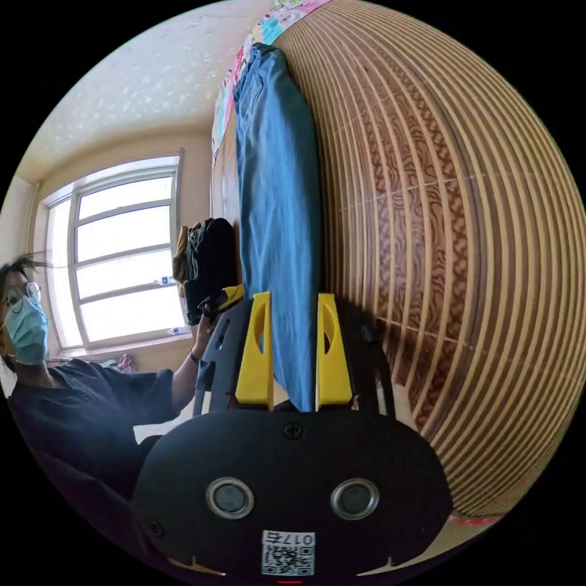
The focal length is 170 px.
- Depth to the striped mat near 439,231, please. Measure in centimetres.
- 5.7cm
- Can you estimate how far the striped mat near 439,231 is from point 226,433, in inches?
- 4.5in
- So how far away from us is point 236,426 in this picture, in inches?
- 1.7in
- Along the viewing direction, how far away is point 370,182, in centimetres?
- 8.3cm
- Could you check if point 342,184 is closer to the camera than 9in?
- yes
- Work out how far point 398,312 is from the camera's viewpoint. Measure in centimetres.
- 8.6cm
